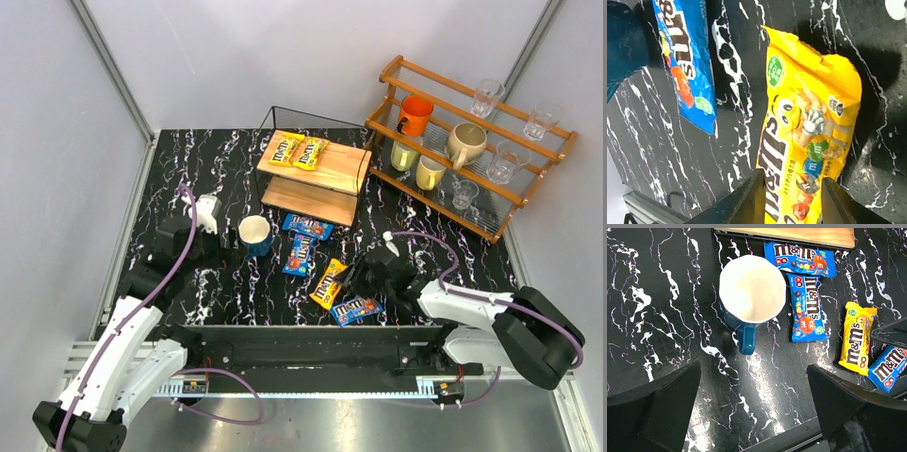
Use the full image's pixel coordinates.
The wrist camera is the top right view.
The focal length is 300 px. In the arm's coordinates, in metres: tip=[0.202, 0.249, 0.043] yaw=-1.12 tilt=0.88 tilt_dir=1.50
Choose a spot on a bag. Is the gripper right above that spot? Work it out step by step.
Bag: at (810, 135)
Going straight down, the gripper lands at: (808, 174)
Gap right in the image ≈ 0.000 m
Gap up in the image ≈ 0.022 m
Image right, in the arm's axes = (cos(yaw), sin(yaw)) = (cos(-1.12), sin(-1.12)) = (0.436, -0.900)
Image up, in the arm's axes = (-sin(yaw), cos(yaw)) = (0.900, 0.436)
Move = gap right · image right + gap up · image up = 0.000 · (0.436, -0.900) + 0.022 · (0.900, 0.436) = (0.020, 0.010) m
Goal = tip + move = (0.202, 0.249) + (0.020, 0.010) = (0.222, 0.259) m
Distance to move = √(0.020² + 0.010²) = 0.022 m
Lined up (within 0.02 m)? 0.022 ≥ 0.02, so no
